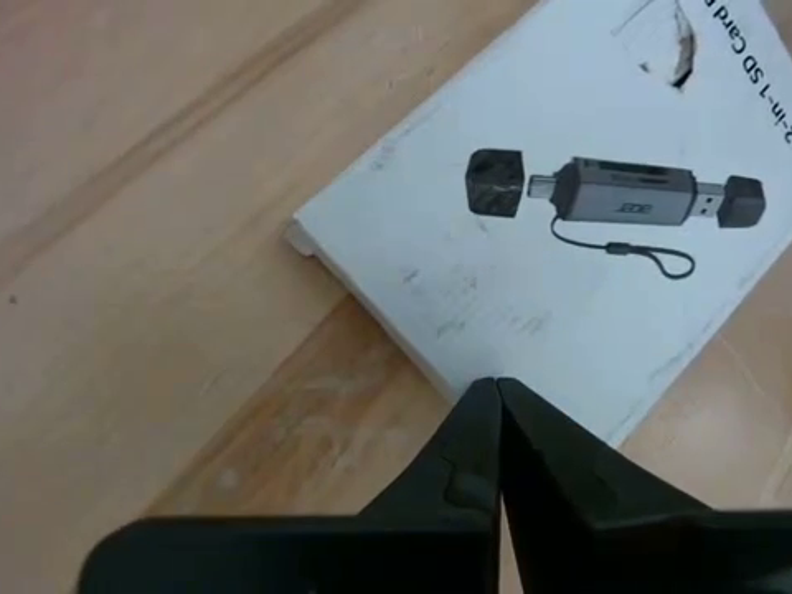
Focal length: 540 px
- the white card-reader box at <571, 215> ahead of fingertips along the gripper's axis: 0.005 m.
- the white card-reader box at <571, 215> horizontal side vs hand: Right.
